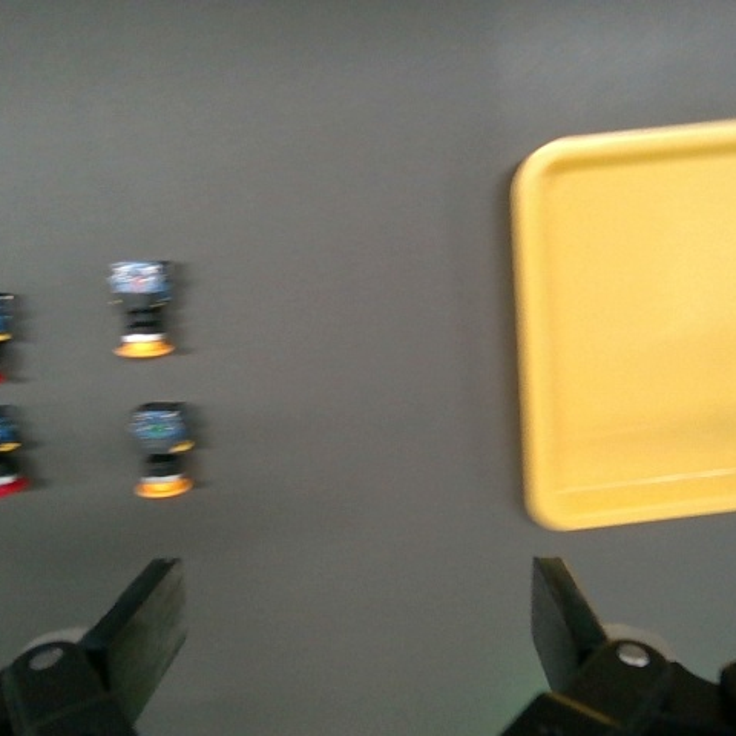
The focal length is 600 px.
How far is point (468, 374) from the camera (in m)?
0.523
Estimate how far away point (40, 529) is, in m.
0.547
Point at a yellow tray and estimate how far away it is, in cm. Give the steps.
Location: (680, 252)
Edge pixels: (679, 126), (698, 512)
Span in the image = √((698 - 679)² + (512 - 126)²) = 386 px
Actual span ≈ 33.5 cm
Depth = focal length × actual span / span in the image = 600 × 33.5 / 386 = 52.1 cm
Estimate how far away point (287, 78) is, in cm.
45.9
